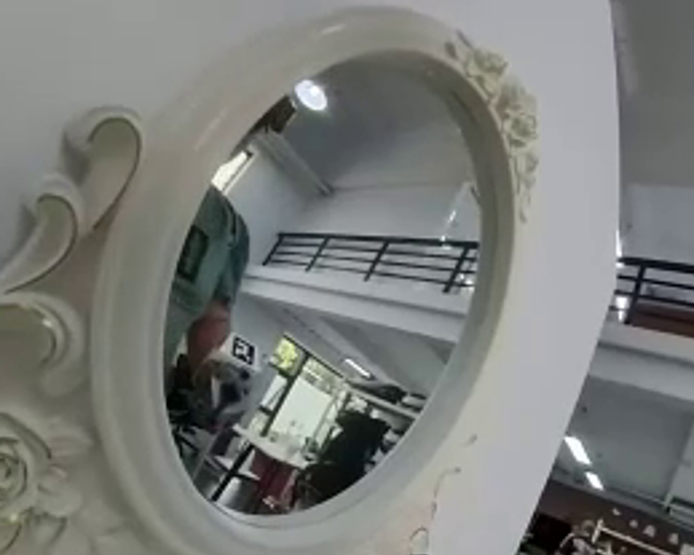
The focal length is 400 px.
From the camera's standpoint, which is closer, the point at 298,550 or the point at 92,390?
the point at 92,390

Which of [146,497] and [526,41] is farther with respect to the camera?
[526,41]

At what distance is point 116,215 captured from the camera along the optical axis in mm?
256

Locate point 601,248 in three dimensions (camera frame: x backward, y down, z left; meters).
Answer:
(-1.083, -0.115, -0.755)

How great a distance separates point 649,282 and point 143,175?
4.089 meters

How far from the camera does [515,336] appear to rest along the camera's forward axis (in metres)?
0.667

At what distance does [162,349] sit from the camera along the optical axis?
0.285 metres

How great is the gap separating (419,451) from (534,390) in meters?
0.393

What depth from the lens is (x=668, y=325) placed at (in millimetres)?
2828

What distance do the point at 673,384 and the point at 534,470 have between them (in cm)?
247.4

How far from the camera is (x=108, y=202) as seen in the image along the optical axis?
0.254 meters

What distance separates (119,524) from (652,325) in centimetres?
390.2

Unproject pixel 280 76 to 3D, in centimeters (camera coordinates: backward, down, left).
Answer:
(-31.9, -15.9, 5.5)

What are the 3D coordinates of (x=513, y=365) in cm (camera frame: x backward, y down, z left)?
(-67.7, 15.5, -29.9)

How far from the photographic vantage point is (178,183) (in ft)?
0.908

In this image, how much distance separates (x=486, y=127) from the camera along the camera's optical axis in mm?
549

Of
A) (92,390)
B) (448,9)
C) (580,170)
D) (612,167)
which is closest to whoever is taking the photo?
(92,390)

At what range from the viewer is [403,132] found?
50.1 cm

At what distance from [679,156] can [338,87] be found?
5.104 m

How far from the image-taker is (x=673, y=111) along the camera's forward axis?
3553 millimetres

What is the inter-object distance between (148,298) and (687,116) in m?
5.287

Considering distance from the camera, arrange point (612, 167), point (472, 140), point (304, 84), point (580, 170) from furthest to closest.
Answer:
point (612, 167) → point (580, 170) → point (472, 140) → point (304, 84)
